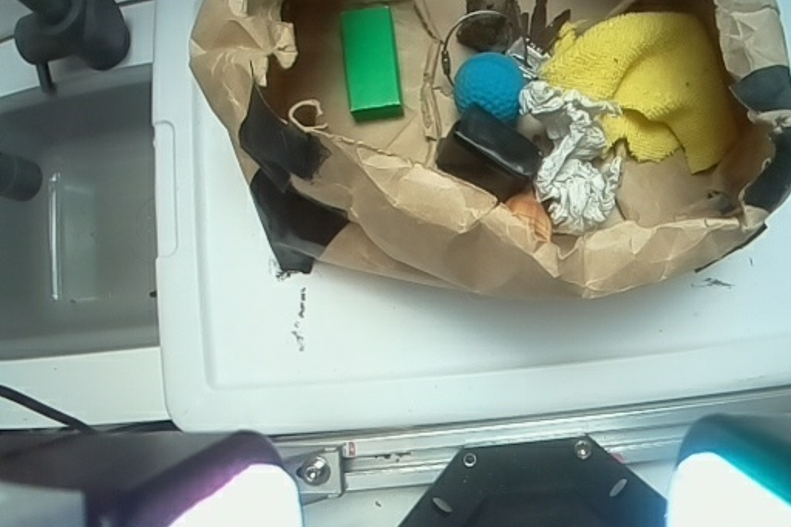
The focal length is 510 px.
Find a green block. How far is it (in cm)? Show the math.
Location: (371, 61)
Edges: (345, 66), (397, 61)
Size in the image = sqrt((397 - 345)^2 + (66 - 61)^2) = 52 px
Actual size ≈ 3.2 cm
Depth = focal length * actual size / size in the image = 510 * 3.2 / 52 = 31.4 cm
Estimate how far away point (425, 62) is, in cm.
30.8
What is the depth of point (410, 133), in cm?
30.4
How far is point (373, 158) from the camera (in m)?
0.204
